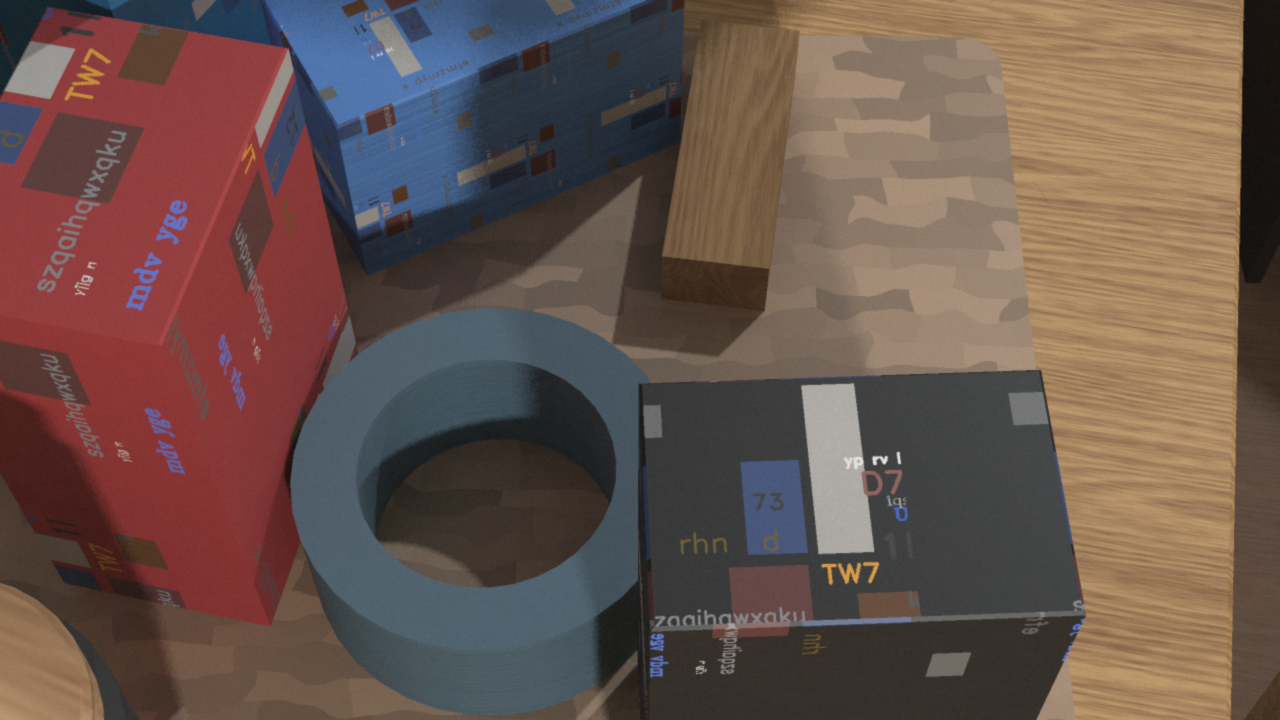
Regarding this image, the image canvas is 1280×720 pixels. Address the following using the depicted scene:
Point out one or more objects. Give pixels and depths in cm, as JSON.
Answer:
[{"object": "box", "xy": [161, 309], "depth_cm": 44.7}]

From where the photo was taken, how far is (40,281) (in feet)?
1.482

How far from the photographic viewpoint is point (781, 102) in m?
0.656

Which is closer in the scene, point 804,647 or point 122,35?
point 804,647

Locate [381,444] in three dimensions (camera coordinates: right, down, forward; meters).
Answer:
(-0.079, 0.026, 0.574)

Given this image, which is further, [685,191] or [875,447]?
[685,191]

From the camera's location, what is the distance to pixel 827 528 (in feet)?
1.358

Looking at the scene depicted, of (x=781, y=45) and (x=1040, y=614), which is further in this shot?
(x=781, y=45)

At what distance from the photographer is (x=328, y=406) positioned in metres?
0.563

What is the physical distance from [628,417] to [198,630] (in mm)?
147

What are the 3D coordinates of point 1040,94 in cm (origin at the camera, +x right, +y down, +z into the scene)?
(14.7, -9.7, 69.1)

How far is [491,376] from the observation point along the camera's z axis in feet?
1.901

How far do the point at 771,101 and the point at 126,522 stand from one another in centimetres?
26.4

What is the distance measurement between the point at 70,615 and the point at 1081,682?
308 mm

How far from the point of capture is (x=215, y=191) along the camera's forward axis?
466 mm

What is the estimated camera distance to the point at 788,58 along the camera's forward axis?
0.667 m

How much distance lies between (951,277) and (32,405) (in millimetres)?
311

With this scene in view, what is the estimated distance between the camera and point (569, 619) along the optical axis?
526mm
